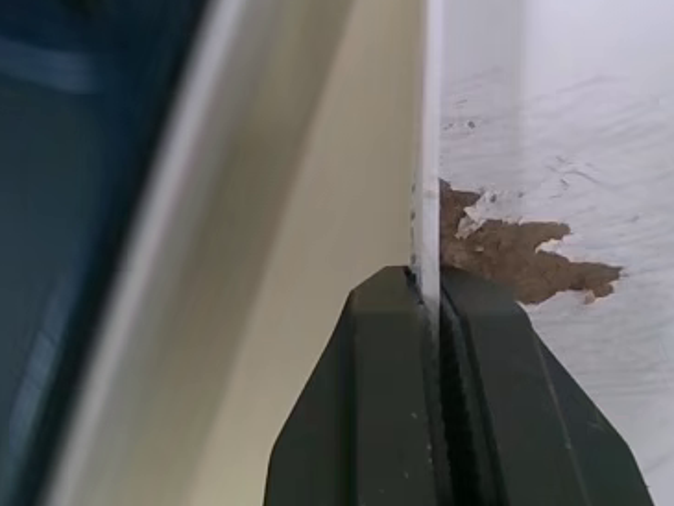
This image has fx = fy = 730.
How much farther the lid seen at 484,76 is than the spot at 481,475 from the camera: 48 millimeters.
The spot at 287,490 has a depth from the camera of 63 millimeters.
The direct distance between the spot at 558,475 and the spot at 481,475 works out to 7 millimeters.
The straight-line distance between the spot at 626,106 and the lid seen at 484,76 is 24 millimeters.
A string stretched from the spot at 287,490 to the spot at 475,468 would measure 16 millimeters.
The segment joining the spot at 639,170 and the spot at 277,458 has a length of 78 millimeters.
